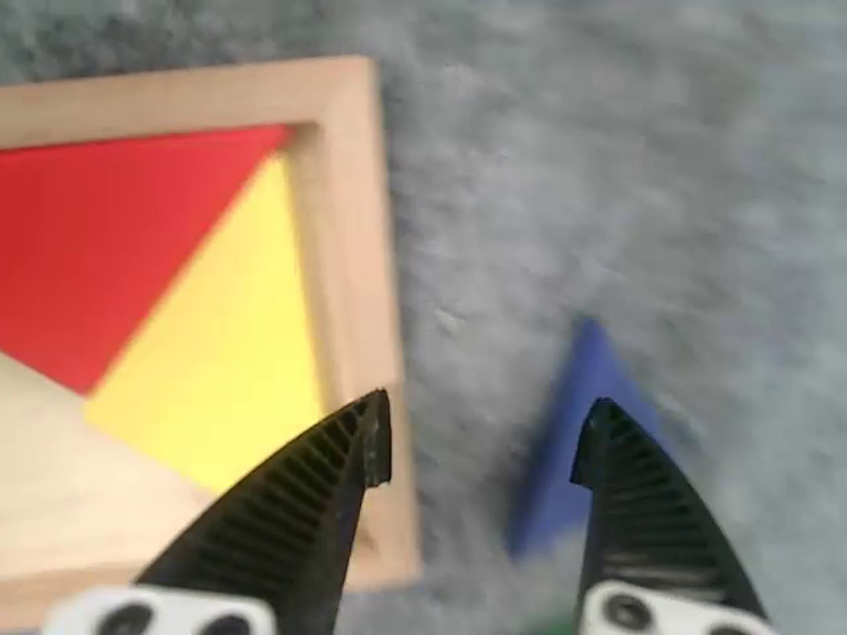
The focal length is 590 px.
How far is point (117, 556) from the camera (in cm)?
14.7
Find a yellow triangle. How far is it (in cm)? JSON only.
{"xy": [213, 386], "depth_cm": 12.3}
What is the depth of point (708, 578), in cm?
8.0
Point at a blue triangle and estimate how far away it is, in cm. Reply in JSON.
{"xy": [553, 506], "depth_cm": 15.2}
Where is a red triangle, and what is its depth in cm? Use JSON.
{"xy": [103, 218], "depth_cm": 10.7}
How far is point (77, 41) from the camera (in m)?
0.103
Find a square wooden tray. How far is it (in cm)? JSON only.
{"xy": [89, 508], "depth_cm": 14.0}
